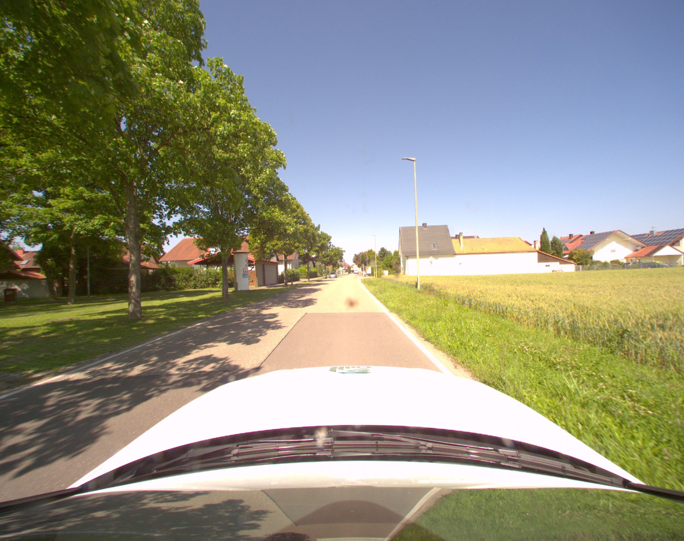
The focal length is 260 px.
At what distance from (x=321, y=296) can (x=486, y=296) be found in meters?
9.06

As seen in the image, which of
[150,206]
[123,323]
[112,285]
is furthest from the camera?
[112,285]

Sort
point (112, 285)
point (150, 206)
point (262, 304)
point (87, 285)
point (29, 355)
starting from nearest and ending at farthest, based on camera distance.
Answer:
point (29, 355) → point (150, 206) → point (262, 304) → point (87, 285) → point (112, 285)

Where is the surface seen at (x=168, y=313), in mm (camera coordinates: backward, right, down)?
(-10461, -7288, 1775)

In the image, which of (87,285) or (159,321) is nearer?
(159,321)

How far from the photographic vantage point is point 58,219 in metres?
12.6

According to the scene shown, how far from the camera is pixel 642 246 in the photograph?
2314 inches

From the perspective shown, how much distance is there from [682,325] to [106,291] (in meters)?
34.6

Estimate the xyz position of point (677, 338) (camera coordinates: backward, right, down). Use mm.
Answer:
(-3577, 4616, 954)

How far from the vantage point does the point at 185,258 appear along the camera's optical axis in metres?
40.6

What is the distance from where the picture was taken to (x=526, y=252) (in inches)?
1822

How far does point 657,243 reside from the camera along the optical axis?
2435 inches

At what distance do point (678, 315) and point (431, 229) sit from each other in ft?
158

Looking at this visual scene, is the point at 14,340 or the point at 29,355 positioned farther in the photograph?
the point at 14,340

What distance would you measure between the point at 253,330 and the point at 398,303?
18.3 ft

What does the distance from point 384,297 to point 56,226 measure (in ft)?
62.0

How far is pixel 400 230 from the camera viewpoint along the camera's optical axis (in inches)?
1999

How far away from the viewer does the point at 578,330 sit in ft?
16.5

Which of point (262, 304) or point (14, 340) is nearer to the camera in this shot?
point (14, 340)

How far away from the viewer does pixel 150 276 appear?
25.8 m

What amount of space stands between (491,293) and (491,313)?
2.16 metres

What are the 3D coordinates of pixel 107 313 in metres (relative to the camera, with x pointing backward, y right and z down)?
(-10.34, -9.66, 1.77)

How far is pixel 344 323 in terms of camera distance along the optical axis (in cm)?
744
